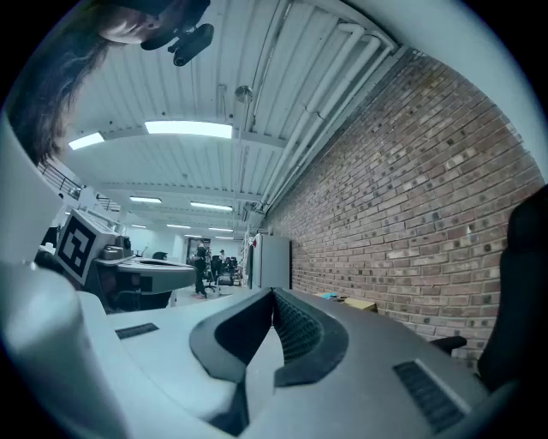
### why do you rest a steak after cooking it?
Resting lets the juices settle back through the meat so less runs out when you cut it.

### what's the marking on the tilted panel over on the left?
It's a black and white square marker pattern, like a fiducial tag.

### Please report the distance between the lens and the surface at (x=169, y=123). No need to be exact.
Approximately 109 centimetres.

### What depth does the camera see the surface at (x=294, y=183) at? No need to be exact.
The camera is 239 centimetres from the surface at (x=294, y=183).

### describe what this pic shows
A fisheye view past a gripper's black-padded jaws into a large indoor space with a brick wall on the right, strip lights overhead and people in the background.

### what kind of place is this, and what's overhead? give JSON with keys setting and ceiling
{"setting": "indoor workspace", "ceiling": "white ribbed panels with strip lights and pipes"}

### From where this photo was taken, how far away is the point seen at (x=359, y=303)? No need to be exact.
I'd estimate 80 centimetres.

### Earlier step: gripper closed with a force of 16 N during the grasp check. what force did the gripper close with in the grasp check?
16 N

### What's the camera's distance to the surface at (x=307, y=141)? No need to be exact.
The surface at (x=307, y=141) sits about 145 centimetres away.

